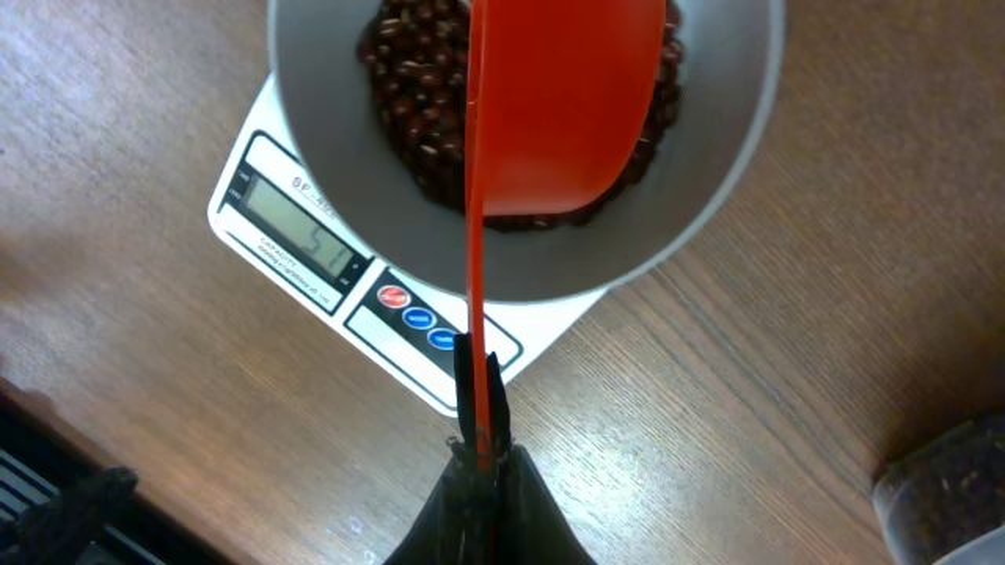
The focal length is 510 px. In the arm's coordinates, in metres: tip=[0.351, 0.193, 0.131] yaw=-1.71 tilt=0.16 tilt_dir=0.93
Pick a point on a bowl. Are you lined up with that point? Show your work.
Bowl: pixel (545, 266)
Going straight down, the gripper lands at: (545, 253)
Error right in the picture ≈ 0.004 m
Error up in the picture ≈ 0.019 m, ignoring height (the point only appears below the landing spot because of the viewpoint)
Picture right, in the arm's axes = (cos(yaw), sin(yaw)) = (cos(-1.71), sin(-1.71)) = (-0.139, -0.990)
Picture up, in the arm's axes = (-sin(yaw), cos(yaw)) = (0.990, -0.139)
Move = error right × picture right + error up × picture up = 0.004 × (-0.139, -0.990) + 0.019 × (0.990, -0.139) = (0.018, -0.007) m
Target = tip + move = (0.351, 0.193) + (0.018, -0.007) = (0.369, 0.186) m
Distance to move = √(0.018² + (-0.007)²) = 0.019 m
Lined up (within 0.02 m)? 0.019 < 0.02, so yes
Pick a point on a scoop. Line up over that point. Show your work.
Scoop: pixel (562, 60)
Going straight down, the gripper lands at: (545, 253)
Error right in the picture ≈ 0.008 m
Error up in the picture ≈ 0.071 m
Picture right, in the arm's axes = (cos(yaw), sin(yaw)) = (cos(-1.71), sin(-1.71)) = (-0.139, -0.990)
Picture up, in the arm's axes = (-sin(yaw), cos(yaw)) = (0.990, -0.139)
Move = error right × picture right + error up × picture up = 0.008 × (-0.139, -0.990) + 0.071 × (0.990, -0.139) = (0.069, -0.018) m
Target = tip + move = (0.351, 0.193) + (0.069, -0.018) = (0.420, 0.175) m
Distance to move = √(0.069² + (-0.018)²) = 0.071 m
Already lined up (within 0.02 m)? 0.071 ≥ 0.02, so no
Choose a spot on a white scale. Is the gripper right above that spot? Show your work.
White scale: pixel (399, 319)
Going straight down, the gripper lands at: (545, 253)
Error right in the picture ≈ -0.063 m
Error up in the picture ≈ -0.029 m
Picture right, in the arm's axes = (cos(yaw), sin(yaw)) = (cos(-1.71), sin(-1.71)) = (-0.139, -0.990)
Picture up, in the arm's axes = (-sin(yaw), cos(yaw)) = (0.990, -0.139)
Move = error right × picture right + error up × picture up = -0.063 × (-0.139, -0.990) + (-0.029) × (0.990, -0.139) = (-0.020, 0.066) m
Target = tip + move = (0.351, 0.193) + (-0.020, 0.066) = (0.331, 0.259) m
Distance to move = √((-0.020)² + 0.066²) = 0.069 m
Lined up (within 0.02 m)? 0.069 ≥ 0.02, so no
